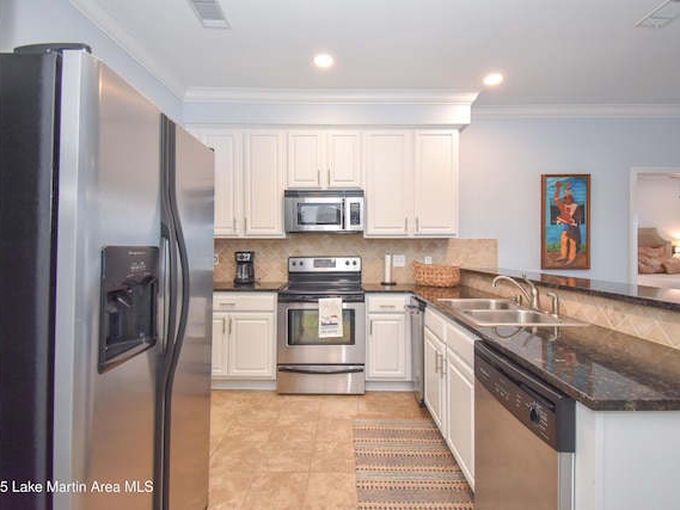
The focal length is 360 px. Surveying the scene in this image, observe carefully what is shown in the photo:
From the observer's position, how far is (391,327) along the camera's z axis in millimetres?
3035

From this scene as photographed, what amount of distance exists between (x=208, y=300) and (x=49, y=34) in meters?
1.61

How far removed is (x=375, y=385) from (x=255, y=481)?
1.41 meters

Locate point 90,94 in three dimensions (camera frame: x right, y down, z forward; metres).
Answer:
(-0.56, -0.36, 0.83)

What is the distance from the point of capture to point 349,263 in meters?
3.56

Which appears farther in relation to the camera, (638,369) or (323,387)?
(323,387)

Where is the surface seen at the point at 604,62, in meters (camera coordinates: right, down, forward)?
(1.99, -1.45, 2.69)

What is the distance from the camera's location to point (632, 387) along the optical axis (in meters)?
0.94

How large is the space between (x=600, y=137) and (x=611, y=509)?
3822 mm

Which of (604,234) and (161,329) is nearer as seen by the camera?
(161,329)

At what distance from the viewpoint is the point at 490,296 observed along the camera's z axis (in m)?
2.65

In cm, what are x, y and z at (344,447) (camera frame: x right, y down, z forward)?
(3, 119, 224)

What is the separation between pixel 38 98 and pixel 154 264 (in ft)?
1.59

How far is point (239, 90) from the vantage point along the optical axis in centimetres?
320

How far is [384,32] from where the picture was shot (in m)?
2.32

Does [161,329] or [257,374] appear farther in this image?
[257,374]

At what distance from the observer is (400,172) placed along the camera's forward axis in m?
3.31

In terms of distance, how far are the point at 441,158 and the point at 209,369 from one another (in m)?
2.65

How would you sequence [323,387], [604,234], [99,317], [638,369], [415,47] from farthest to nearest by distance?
[604,234] → [323,387] → [415,47] → [638,369] → [99,317]

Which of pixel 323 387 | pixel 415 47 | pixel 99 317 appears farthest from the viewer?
pixel 323 387

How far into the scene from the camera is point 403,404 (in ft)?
9.35

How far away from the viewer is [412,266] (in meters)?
3.61

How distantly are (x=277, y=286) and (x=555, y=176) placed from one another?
2.93 m
